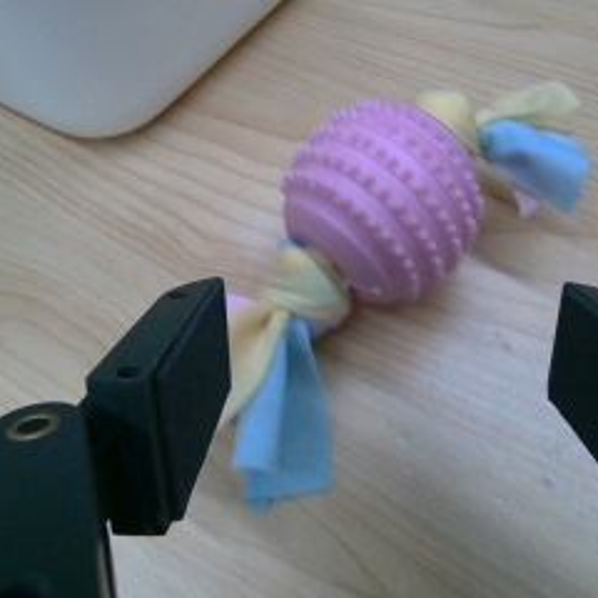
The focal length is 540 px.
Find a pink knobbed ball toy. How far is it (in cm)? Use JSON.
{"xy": [384, 205], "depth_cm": 13.5}
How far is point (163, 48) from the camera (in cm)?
19.2
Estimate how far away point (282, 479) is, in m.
0.150
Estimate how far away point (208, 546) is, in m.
0.146
